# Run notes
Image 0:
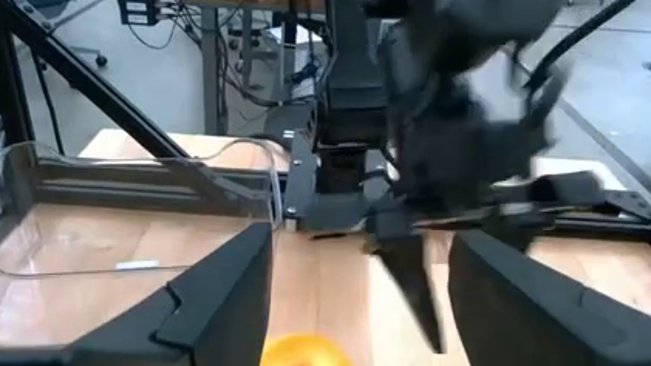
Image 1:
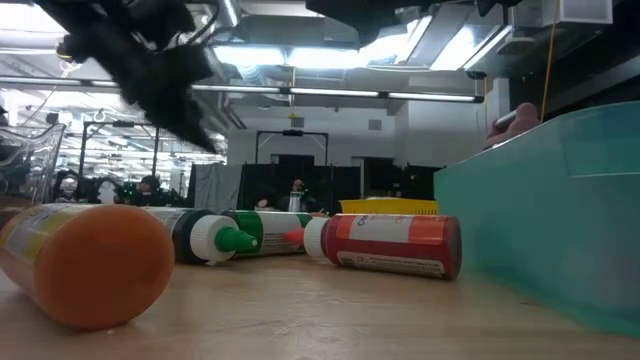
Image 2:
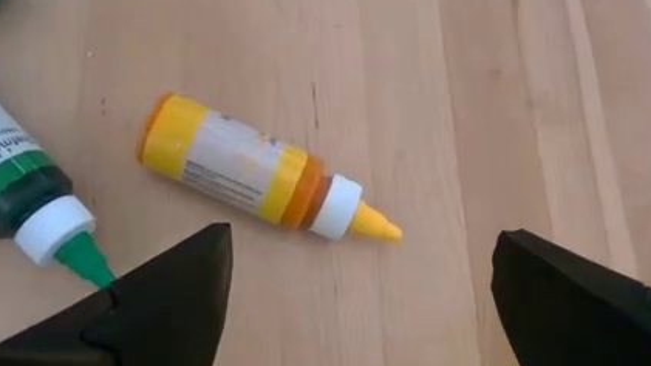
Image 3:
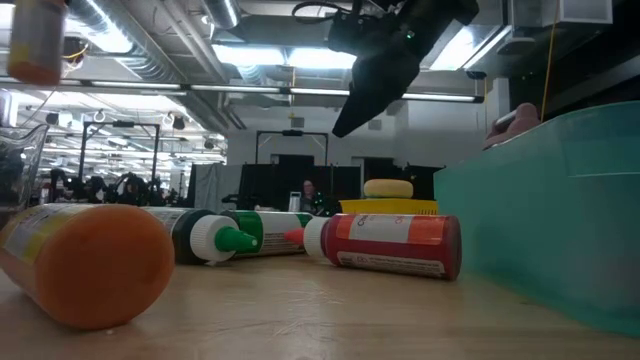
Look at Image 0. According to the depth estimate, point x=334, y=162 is 552 millimeters from the camera.
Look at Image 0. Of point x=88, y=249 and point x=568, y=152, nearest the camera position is point x=88, y=249.
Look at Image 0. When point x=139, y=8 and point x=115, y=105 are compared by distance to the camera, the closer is point x=115, y=105.
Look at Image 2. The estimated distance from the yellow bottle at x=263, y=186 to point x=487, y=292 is 124 millimeters.
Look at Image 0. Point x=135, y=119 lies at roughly 519 millimeters from the camera.
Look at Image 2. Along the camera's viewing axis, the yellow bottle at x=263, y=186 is 208 millimeters out.
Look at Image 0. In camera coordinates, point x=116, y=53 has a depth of 3470 millimeters.
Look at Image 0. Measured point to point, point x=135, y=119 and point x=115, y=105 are 24 millimeters apart.
